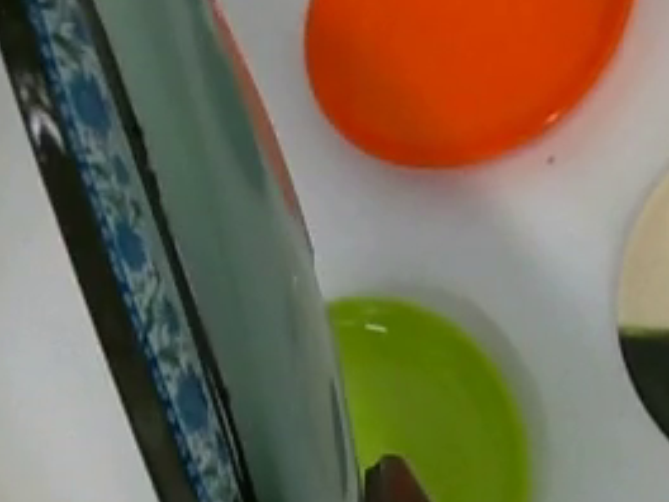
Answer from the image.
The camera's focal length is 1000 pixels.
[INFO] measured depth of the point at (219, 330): 0.09 meters
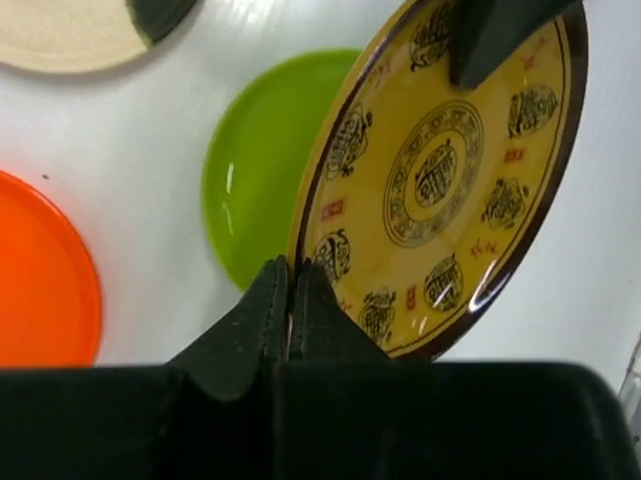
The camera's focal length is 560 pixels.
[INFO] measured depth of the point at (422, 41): 0.15 meters
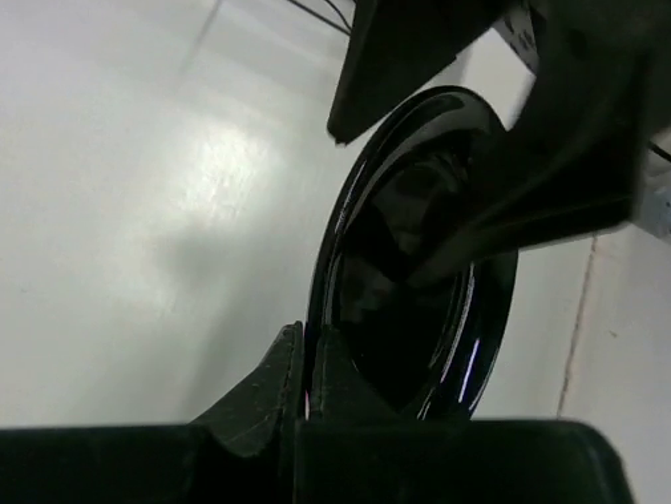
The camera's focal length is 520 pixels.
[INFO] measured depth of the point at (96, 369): 0.36 meters
